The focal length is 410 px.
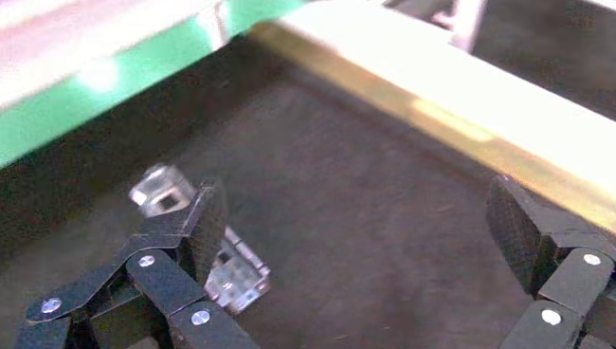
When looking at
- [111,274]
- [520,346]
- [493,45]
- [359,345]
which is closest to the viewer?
[520,346]

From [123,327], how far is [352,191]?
256mm

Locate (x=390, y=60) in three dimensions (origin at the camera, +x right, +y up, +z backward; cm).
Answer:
(10.4, 14.3, -50.9)

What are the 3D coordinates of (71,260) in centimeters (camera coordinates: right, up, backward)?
(-16.6, -6.0, -29.9)

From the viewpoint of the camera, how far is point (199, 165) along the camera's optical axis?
1.164 ft

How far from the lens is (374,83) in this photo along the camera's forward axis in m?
0.419

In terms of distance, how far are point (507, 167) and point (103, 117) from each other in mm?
364

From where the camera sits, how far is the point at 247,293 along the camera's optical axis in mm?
290

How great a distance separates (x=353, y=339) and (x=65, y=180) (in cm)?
25.4

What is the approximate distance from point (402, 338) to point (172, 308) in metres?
0.219

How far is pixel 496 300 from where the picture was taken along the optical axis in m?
0.286

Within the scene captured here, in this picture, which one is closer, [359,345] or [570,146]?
[359,345]

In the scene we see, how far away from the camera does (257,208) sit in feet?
1.097

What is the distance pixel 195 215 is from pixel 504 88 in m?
0.452

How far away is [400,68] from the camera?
0.497m

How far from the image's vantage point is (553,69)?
1.054 meters

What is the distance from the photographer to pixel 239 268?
0.972ft

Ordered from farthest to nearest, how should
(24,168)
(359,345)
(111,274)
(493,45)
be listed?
(493,45) → (24,168) → (359,345) → (111,274)

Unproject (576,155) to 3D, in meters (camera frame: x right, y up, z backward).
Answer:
(0.274, 0.020, -0.403)

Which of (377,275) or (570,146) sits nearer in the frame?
(377,275)

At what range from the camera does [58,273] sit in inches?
11.53

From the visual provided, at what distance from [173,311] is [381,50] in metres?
0.486
